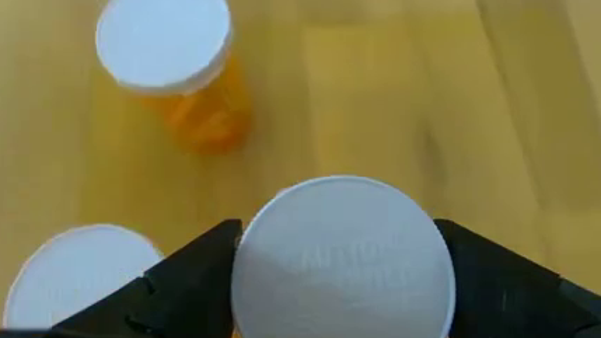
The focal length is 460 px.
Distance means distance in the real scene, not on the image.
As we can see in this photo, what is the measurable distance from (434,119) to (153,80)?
121 mm

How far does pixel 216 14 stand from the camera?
13.9 cm

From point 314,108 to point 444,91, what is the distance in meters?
0.06

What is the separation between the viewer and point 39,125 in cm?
20.9

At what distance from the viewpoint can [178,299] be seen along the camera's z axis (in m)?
0.07

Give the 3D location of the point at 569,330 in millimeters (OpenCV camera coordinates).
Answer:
(36, 22, 60)

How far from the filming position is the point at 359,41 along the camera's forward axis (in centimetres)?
21.2

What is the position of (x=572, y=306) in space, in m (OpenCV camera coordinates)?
(0.040, 0.020, 0.066)

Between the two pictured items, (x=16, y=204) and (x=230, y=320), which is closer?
(x=230, y=320)

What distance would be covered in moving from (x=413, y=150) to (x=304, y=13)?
0.276ft

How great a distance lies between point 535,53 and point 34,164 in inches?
9.18

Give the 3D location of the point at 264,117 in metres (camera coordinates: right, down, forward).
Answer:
(-0.016, -0.023, 0.204)

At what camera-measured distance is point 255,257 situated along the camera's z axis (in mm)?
92

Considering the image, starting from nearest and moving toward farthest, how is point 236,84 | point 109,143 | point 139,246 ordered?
point 139,246
point 236,84
point 109,143

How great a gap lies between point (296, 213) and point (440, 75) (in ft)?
0.46

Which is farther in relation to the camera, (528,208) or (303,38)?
(303,38)

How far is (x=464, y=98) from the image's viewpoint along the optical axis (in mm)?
201

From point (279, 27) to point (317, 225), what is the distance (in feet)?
0.48

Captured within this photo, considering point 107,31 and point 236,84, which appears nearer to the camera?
point 107,31

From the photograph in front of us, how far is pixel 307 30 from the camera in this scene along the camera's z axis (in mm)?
214

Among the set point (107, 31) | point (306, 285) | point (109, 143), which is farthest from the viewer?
point (109, 143)

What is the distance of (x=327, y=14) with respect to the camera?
0.22 metres

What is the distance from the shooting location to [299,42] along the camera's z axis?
0.698 ft
